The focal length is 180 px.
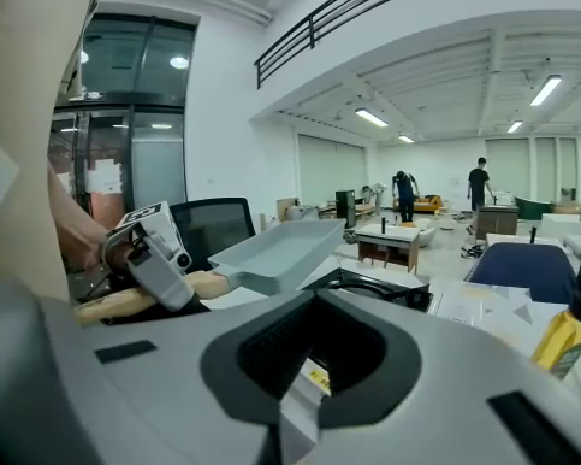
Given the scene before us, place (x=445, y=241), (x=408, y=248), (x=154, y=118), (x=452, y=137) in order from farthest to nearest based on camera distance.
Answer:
(x=452, y=137) → (x=445, y=241) → (x=154, y=118) → (x=408, y=248)

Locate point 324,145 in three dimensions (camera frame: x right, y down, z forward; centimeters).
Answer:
(83.8, -224.3, 426.8)

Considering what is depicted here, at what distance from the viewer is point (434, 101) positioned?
2.137 m

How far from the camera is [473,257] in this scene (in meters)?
1.950

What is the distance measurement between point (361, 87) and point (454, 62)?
4.507ft

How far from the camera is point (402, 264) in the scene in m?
1.610

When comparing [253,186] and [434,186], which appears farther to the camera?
[434,186]

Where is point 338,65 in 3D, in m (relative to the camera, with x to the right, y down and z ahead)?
(0.474, -1.794, 1.423)

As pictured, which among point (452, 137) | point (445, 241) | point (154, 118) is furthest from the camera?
point (452, 137)

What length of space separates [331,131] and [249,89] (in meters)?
2.366

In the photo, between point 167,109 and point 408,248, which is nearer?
point 408,248

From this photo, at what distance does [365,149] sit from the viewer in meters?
4.963

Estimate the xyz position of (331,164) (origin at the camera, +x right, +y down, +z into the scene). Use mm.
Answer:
(1074, -1808, 4522)

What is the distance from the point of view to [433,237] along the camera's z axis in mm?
2898

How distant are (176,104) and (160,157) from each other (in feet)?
3.094

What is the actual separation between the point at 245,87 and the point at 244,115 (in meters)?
0.584

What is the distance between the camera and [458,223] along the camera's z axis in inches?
131.54

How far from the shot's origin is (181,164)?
2.787 m

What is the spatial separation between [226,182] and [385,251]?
2767 millimetres

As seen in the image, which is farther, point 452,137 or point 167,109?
point 452,137

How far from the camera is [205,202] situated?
3.425ft

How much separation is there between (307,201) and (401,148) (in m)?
3.596

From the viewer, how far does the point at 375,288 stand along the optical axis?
0.996 feet
